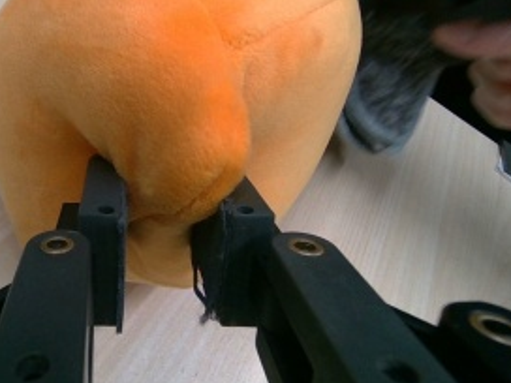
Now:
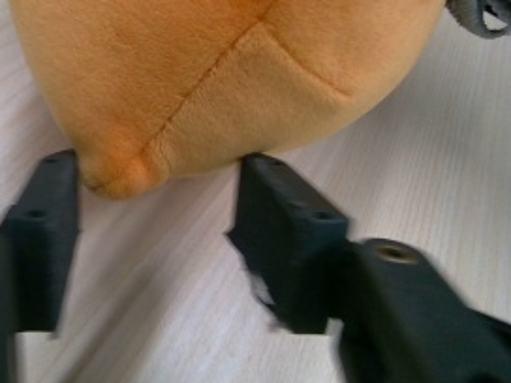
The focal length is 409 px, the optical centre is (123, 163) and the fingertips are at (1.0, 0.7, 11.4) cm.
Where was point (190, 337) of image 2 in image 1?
[149, 353]
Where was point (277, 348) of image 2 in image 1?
[219, 367]
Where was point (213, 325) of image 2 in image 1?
[168, 345]
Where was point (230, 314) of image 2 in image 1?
[183, 336]
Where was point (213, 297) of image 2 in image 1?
[170, 322]
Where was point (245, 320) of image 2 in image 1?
[195, 342]
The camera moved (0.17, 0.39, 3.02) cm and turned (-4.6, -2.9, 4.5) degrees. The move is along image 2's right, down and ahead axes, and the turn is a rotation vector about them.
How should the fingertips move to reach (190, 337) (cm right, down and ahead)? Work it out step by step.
Match in image 1: (149, 353)
Lens distortion: small
Without the rotation = (149, 353) rotated by (4.6, 2.9, -4.5) degrees = (182, 312)
Disparity in y = 312 - 337 = -25 px
Pixels from centre = 312 - 163 = 149 px
Depth = (focal length * move down - pixels from centre * move ahead) / disparity = (409 * 0.39 - 149 * 3.02) / (-25) = (159.51 - 449.98) / (-25) = -290.47 / (-25) = 11.6 cm
Right of the camera = (x - centre x) * depth / focal length = (190 - 123) * 11.6 / 409 = 1.9 cm
Down from the camera = (y - centre y) * depth / focal length = (337 - 163) * 11.6 / 409 = 4.9 cm
From the fingertips = (right, down, depth) - fingertips = (1.9, 4.9, 11.6) - (1.0, 0.7, 11.4) = (0.9, 4.2, 0.2) cm
Would closing now pinch that exact spot? no
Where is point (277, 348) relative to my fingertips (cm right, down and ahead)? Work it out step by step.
Match in image 1: (219, 367)
Lens distortion: small
Without the rotation = (219, 367) rotated by (4.6, 2.9, -4.5) degrees = (252, 321)
Disparity in y = 321 - 348 = -27 px
Pixels from centre = 321 - 163 = 158 px
Depth = (focal length * move down - pixels from centre * move ahead) / disparity = (409 * 0.39 - 158 * 3.02) / (-27) = (159.51 - 477.16) / (-27) = -317.65 / (-27) = 11.8 cm
Right of the camera = (x - centre x) * depth / focal length = (277 - 123) * 11.8 / 409 = 4.4 cm
Down from the camera = (y - centre y) * depth / focal length = (348 - 163) * 11.8 / 409 = 5.3 cm
From the fingertips = (right, down, depth) - fingertips = (4.4, 5.3, 11.8) - (1.0, 0.7, 11.4) = (3.4, 4.6, 0.4) cm
Would closing now pinch that exact spot? no
